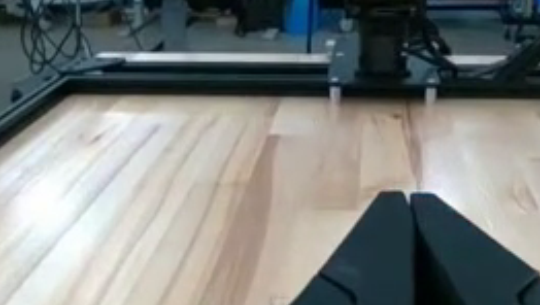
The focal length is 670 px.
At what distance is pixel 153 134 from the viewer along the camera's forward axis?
674mm

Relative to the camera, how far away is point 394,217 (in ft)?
0.305

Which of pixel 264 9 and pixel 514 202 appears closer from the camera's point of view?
pixel 514 202

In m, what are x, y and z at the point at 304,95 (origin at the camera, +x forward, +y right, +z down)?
(0.768, 0.041, -0.066)

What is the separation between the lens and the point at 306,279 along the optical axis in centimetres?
43.3

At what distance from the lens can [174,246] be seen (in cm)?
48.1

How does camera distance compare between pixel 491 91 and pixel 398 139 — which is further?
pixel 491 91

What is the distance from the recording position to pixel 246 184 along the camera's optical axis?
1.854 ft

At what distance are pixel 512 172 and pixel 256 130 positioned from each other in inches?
9.91

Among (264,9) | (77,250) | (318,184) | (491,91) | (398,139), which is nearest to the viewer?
(77,250)

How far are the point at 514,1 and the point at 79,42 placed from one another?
2.795 m

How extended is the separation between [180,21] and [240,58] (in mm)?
1729

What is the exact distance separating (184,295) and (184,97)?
386 mm

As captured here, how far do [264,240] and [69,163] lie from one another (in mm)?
228

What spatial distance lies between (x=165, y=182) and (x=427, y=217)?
0.497m

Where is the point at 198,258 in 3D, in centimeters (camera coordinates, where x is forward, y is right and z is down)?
(46.5, -4.6, 7.1)

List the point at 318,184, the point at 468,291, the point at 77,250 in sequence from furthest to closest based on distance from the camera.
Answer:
the point at 318,184
the point at 77,250
the point at 468,291

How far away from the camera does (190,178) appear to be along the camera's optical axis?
57.9cm

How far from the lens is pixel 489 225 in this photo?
0.481 meters

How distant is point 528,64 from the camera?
718mm

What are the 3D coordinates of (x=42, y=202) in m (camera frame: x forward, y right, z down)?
(0.554, -0.177, 0.039)

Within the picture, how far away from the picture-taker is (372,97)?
2.461ft
